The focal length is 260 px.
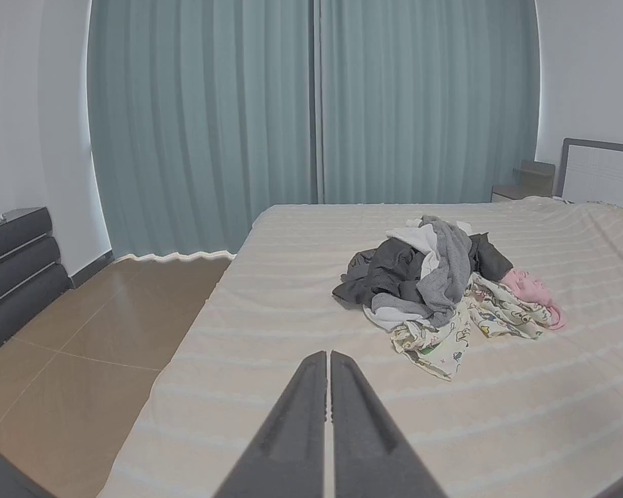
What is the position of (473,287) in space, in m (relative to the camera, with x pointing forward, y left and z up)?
(0.545, -0.373, -0.097)

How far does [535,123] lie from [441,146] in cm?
90.4

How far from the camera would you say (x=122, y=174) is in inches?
61.53

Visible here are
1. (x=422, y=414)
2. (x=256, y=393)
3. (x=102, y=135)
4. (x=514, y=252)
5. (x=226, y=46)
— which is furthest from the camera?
(x=102, y=135)

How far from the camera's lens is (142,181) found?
159.1 cm

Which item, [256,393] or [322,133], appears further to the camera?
[322,133]

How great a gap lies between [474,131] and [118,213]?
2.60 metres

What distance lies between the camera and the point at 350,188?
5.332 feet

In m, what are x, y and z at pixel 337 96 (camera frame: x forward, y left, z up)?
(1.395, -0.145, 0.901)

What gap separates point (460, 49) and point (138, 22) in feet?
7.02

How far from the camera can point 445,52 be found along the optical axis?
126.0 cm

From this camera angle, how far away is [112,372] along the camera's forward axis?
823mm

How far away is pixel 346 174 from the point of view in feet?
5.22

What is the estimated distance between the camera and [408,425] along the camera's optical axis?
1.011 feet

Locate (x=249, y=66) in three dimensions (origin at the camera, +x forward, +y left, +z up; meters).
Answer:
(1.309, 0.380, 1.064)

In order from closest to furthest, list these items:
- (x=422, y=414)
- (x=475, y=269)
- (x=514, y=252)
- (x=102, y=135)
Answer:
(x=422, y=414) → (x=475, y=269) → (x=514, y=252) → (x=102, y=135)

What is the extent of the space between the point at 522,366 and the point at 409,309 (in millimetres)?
235

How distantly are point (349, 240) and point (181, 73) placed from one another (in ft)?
4.80

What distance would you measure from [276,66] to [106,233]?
1.72 metres

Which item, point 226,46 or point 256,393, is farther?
point 226,46

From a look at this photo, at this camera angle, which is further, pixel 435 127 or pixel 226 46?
pixel 435 127

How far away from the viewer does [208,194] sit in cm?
164.3

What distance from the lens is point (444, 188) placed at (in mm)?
1635
